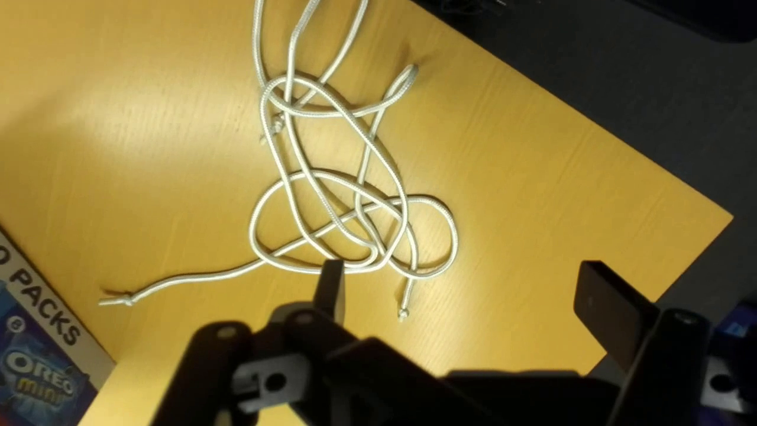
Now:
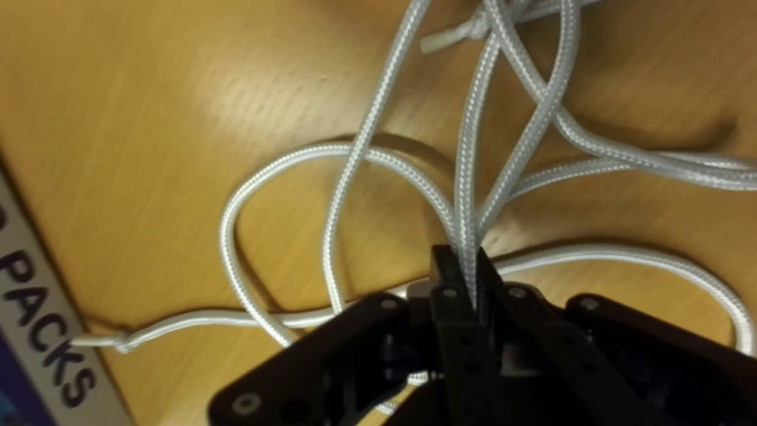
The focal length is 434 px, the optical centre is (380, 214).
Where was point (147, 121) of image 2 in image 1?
[77, 187]
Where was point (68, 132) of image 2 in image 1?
[34, 201]
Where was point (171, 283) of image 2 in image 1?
[111, 266]
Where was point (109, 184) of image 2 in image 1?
[63, 222]
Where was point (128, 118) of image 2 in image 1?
[66, 187]
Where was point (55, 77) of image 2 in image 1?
[20, 175]
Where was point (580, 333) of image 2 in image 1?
on the gripper
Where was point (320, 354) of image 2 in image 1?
on the gripper
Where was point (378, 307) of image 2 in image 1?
on the gripper
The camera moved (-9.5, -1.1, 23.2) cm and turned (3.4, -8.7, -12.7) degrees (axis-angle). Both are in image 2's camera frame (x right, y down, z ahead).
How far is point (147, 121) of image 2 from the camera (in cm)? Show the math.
In image 1: (77, 187)
Lens distortion: small
Without the rotation = (77, 187) rotated by (-3.4, 8.7, 12.7) degrees = (176, 161)
Shift in y = 161 - 121 = 40 px
Pixels from centre = 161 - 214 = -53 px
Depth = (focal length * move down - pixels from centre * move ahead) / shift = (434 * (-1.1) - (-53) * 23.2) / 40 = (-477.4 - (-1229.6)) / 40 = 752.2 / 40 = 18.8 cm
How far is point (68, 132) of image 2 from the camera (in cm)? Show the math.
In image 1: (34, 201)
Lens distortion: small
Without the rotation = (34, 201) rotated by (-3.4, 8.7, 12.7) degrees = (139, 165)
Shift in x = 139 - 68 = 71 px
Pixels from centre = 139 - 380 = -241 px
Depth = (focal length * move right - pixels from centre * move ahead) / shift = (434 * (-9.5) - (-241) * 23.2) / 71 = (-4123 - (-5591.2)) / 71 = 1468.2 / 71 = 20.7 cm
